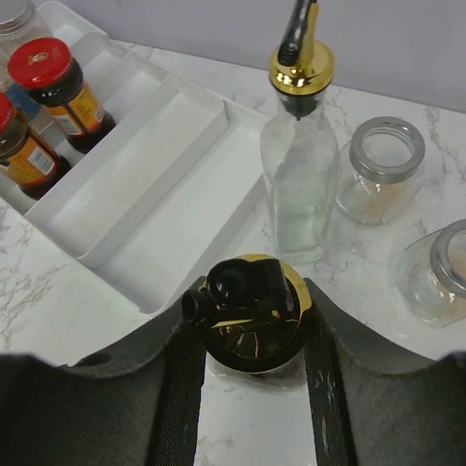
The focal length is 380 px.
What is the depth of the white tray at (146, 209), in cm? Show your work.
Physical span ≈ 26.7 cm
Edge pixels: (59, 245), (168, 73)
Span in the image = √((168 − 59)² + (245 − 73)²) = 204 px
Distance = focal length × physical span / span in the image = 380 × 26.7 / 204 = 49.7 cm
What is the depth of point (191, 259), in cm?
43.9
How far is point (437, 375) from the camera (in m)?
0.040
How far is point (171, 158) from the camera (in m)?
0.495
